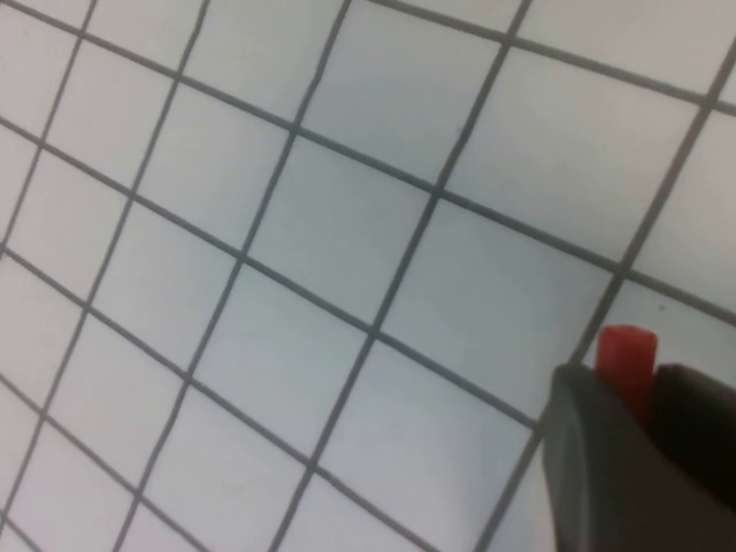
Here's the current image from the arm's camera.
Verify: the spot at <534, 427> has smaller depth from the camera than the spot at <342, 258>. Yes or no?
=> Yes.
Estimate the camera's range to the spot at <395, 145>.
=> It's 190 mm away.
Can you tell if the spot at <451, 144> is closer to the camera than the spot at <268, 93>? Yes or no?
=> Yes.
